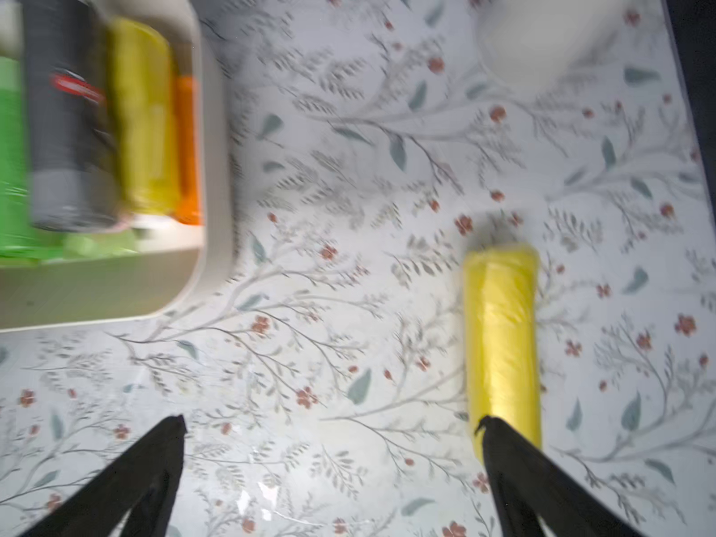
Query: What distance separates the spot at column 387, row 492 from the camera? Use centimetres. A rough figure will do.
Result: 27 cm or so.
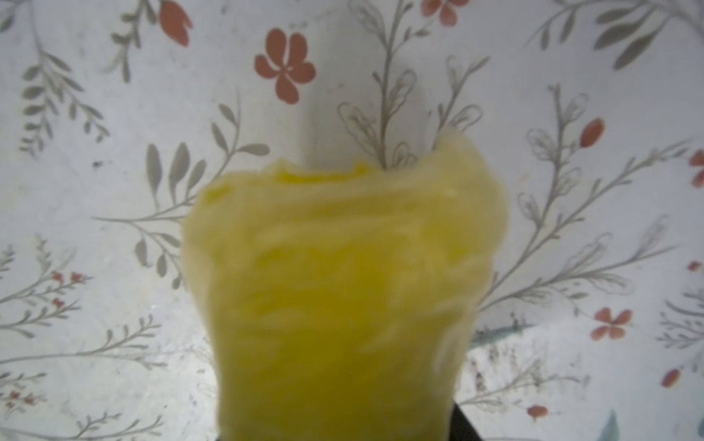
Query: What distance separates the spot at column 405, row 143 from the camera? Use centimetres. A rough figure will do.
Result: 8 cm or so.
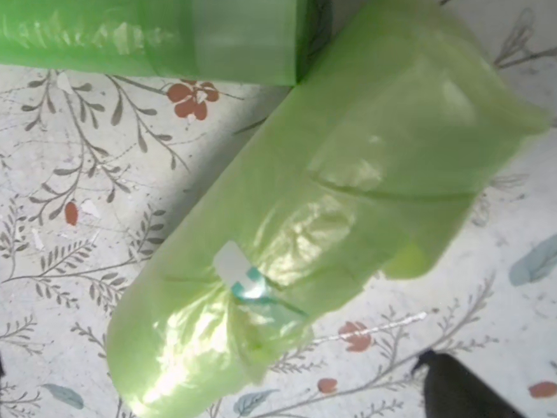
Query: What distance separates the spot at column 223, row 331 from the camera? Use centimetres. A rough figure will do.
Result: 13 cm or so.
